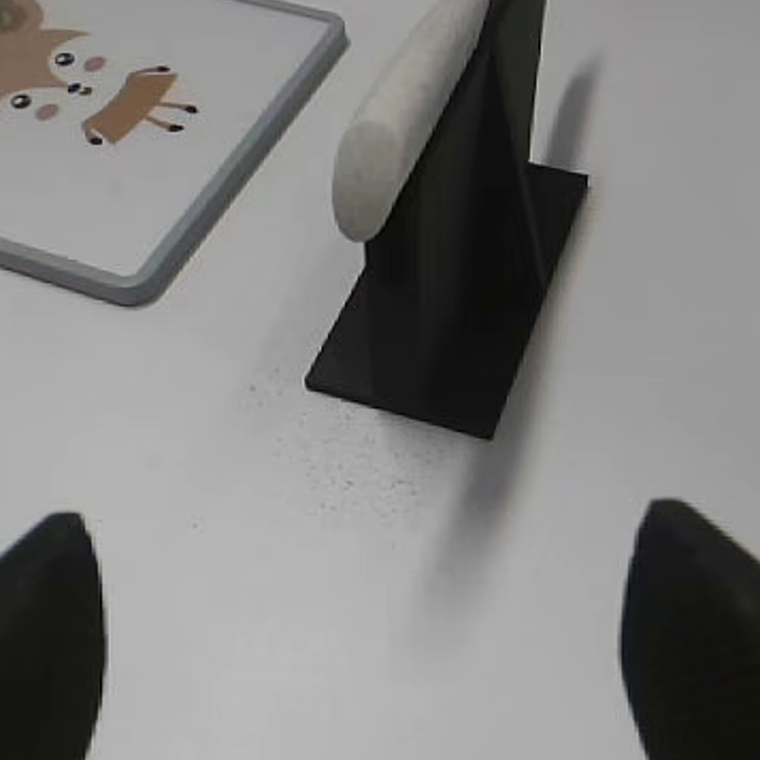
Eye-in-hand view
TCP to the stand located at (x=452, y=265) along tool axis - 0.26 meters.
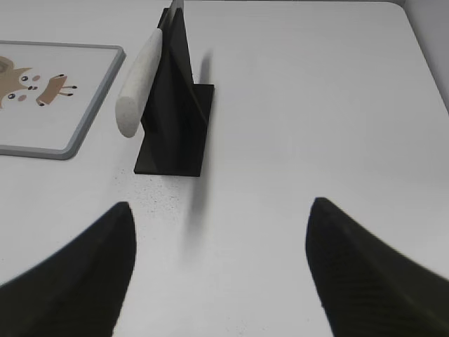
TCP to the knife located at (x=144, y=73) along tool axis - 0.19 meters.
